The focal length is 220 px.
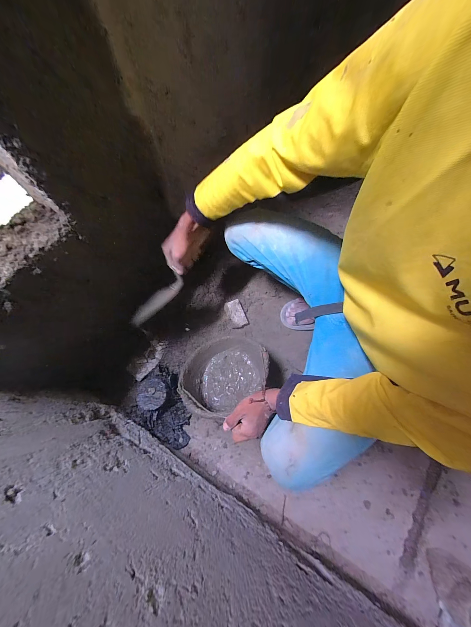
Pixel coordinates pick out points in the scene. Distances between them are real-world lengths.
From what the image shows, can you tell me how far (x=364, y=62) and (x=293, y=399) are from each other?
17.86 inches

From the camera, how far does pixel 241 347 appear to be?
67.8 cm

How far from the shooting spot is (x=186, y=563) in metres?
0.320

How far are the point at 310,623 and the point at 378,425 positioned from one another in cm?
34.5

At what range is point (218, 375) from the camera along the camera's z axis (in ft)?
2.171

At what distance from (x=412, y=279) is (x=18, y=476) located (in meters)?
0.564

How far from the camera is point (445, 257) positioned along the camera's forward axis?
0.233 metres

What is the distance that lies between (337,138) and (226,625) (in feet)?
1.952

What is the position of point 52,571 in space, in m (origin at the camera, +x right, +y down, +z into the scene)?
(-0.181, 0.255, 0.220)

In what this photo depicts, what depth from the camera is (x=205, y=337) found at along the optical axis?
30.53 inches

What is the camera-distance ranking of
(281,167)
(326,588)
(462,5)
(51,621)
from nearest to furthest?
(462,5)
(51,621)
(281,167)
(326,588)

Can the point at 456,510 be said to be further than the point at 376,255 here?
Yes

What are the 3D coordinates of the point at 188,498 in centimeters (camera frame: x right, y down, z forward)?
(-9.9, 39.0, 46.8)

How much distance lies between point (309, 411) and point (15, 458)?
17.65 inches

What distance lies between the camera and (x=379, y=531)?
61.0 cm

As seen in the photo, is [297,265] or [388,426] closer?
[388,426]

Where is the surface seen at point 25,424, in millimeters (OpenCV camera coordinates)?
(-363, 191, 384)

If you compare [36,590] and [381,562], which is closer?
[36,590]

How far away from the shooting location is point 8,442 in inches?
12.94

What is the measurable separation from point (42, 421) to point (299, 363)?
0.669 metres

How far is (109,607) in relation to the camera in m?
0.220

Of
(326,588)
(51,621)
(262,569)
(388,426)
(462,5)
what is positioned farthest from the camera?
(326,588)

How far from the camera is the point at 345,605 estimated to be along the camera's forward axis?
0.449 metres
